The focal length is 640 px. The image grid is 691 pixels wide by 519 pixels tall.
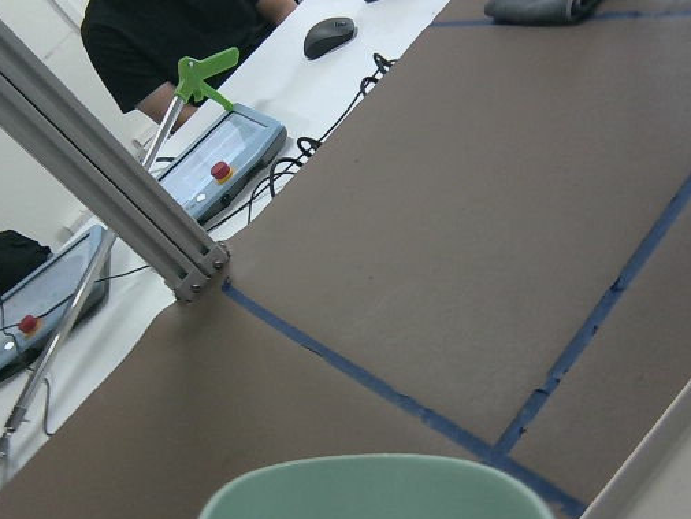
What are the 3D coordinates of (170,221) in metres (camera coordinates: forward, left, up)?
(0.600, 0.167, 0.036)

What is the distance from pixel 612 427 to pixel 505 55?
522 mm

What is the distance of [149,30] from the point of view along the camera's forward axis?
137.1cm

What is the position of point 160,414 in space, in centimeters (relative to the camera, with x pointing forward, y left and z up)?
(46.1, 13.5, -11.3)

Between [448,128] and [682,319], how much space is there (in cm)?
33.7

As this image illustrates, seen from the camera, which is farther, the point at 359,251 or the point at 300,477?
the point at 359,251

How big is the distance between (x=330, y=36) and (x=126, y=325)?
0.630 metres

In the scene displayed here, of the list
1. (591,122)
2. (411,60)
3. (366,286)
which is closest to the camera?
(366,286)

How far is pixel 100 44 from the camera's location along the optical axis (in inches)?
53.90

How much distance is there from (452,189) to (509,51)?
272 millimetres

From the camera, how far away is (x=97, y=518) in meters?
0.414

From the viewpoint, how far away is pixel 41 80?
52.0 cm

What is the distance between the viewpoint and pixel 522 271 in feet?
1.555

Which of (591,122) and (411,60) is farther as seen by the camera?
(411,60)

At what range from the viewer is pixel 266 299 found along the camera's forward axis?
532mm

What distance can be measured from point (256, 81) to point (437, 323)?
2.702ft

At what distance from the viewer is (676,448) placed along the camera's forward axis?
0.336 metres

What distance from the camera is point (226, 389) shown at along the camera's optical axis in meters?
0.460

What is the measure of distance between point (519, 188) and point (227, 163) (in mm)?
476

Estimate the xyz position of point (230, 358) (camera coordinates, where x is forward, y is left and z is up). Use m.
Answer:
(0.486, 0.088, -0.076)

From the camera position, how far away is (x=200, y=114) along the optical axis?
3.675 feet

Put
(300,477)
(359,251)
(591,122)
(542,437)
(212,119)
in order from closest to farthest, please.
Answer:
(300,477) → (542,437) → (359,251) → (591,122) → (212,119)
